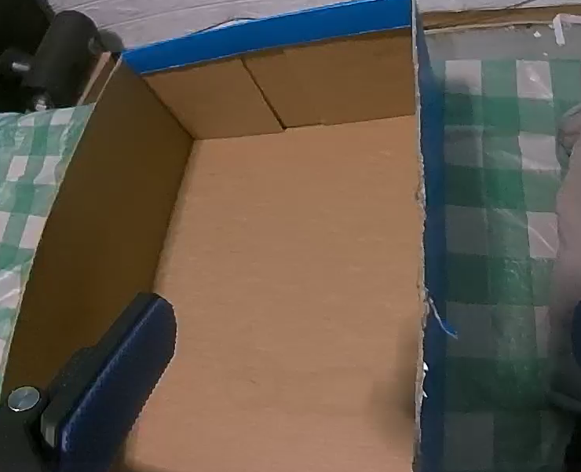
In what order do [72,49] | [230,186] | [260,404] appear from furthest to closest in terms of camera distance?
1. [72,49]
2. [230,186]
3. [260,404]

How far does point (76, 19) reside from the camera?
878mm

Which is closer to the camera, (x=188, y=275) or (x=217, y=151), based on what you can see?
(x=188, y=275)

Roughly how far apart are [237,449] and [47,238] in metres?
0.172

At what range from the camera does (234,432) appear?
0.289 m

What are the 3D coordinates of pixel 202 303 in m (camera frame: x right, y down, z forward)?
(-0.063, 0.049, 0.339)

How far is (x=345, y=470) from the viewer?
10.19 inches

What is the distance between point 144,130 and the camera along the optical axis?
356 mm

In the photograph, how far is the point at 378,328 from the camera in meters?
0.291

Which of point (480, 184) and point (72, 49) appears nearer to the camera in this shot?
point (480, 184)

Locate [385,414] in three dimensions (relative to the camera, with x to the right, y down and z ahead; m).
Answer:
(0.052, 0.106, 0.267)

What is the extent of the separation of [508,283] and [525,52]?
712mm

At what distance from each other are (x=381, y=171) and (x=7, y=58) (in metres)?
0.882

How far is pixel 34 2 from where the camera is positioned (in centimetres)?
87.9

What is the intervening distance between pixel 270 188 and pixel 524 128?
19.8 cm

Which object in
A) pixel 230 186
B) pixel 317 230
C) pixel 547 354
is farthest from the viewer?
pixel 230 186

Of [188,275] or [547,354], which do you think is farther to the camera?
[188,275]

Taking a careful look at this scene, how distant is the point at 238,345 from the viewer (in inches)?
12.42

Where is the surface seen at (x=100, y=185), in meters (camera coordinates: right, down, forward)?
(-0.132, -0.030, 0.316)

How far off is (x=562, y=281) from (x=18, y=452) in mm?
273

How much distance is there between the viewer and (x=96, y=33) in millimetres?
931

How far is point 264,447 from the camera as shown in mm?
279

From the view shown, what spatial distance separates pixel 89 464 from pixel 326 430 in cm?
21.8
